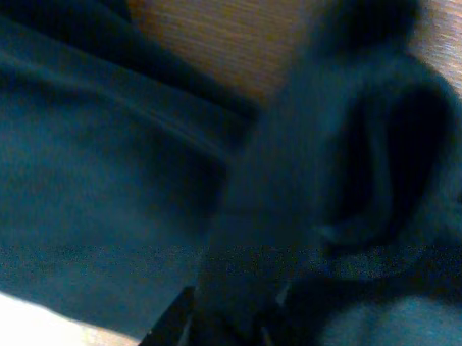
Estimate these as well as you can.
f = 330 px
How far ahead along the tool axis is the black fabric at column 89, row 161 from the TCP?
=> 7.8 cm
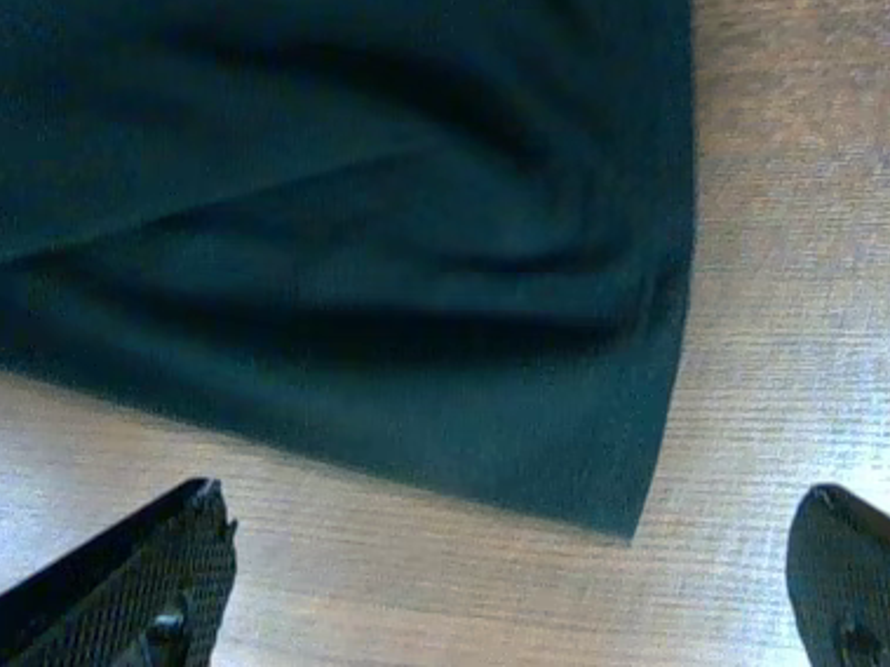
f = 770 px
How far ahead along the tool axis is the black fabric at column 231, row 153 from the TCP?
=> 8.3 cm
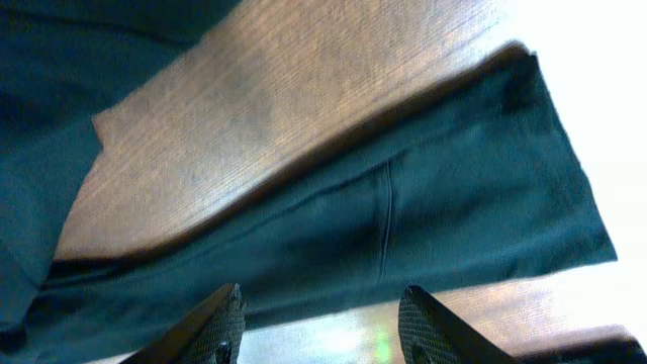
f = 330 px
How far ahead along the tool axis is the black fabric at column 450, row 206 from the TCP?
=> 7.7 cm
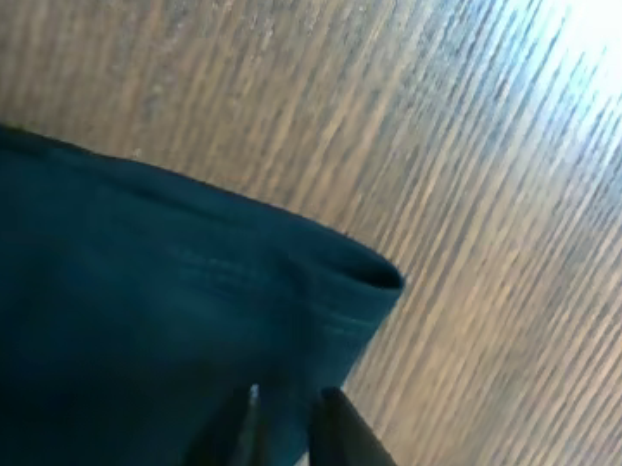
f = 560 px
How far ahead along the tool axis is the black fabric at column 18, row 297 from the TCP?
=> 2.2 cm
